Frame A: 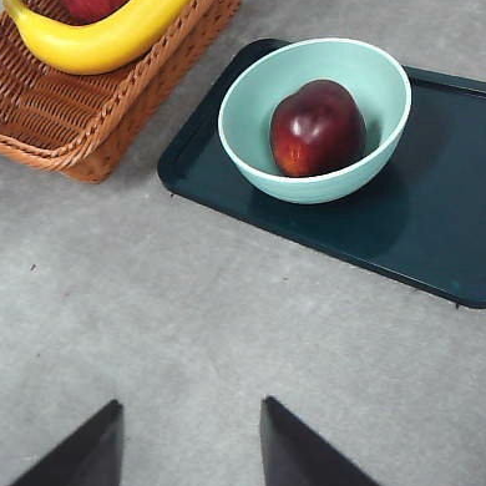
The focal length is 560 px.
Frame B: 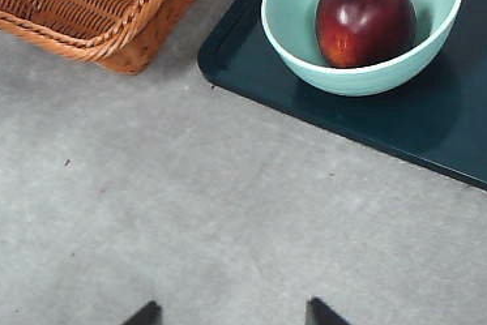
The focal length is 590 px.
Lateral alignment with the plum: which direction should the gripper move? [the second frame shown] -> right
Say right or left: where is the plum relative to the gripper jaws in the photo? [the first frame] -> right
